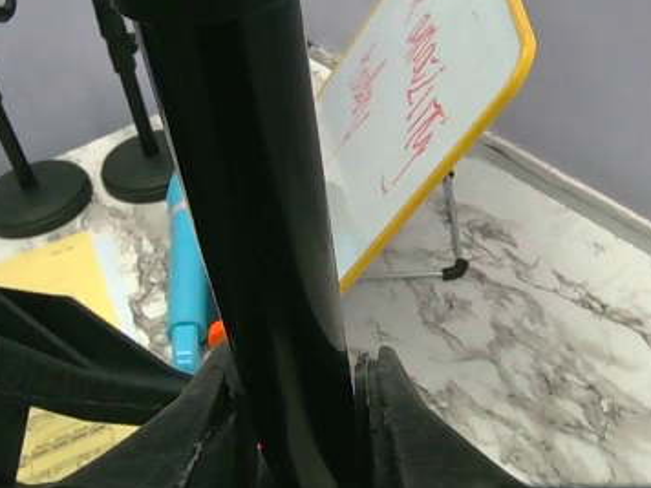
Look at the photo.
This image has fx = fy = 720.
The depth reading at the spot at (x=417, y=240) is 24.6 inches.
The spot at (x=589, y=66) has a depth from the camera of 23.3 inches.
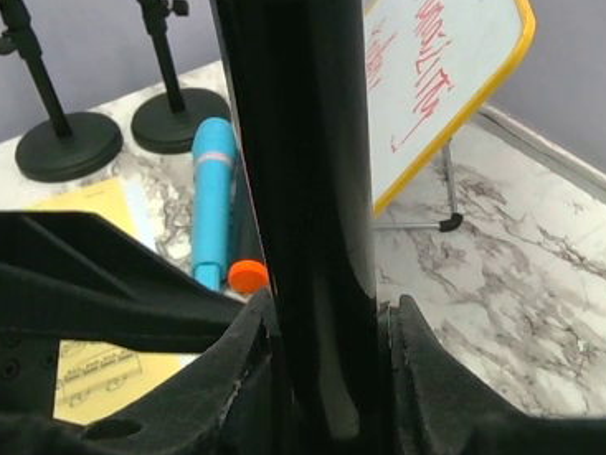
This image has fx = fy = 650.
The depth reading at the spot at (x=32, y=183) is 27.9 inches.
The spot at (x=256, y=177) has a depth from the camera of 3.7 inches.
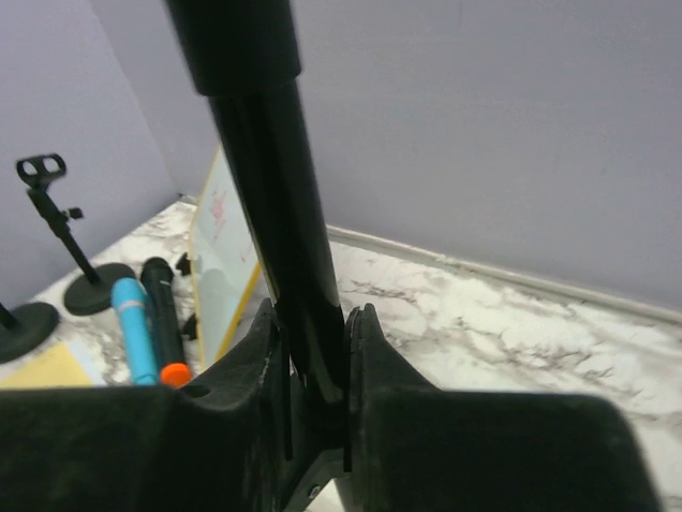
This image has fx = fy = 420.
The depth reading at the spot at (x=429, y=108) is 19.7 inches.
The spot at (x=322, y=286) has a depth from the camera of 4.0 inches.
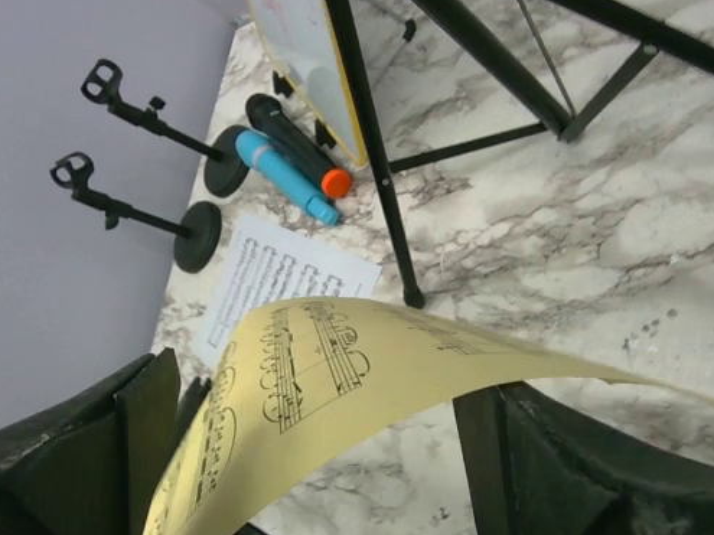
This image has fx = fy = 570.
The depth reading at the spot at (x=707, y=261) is 14.7 inches.
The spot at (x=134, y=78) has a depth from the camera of 35.7 inches.
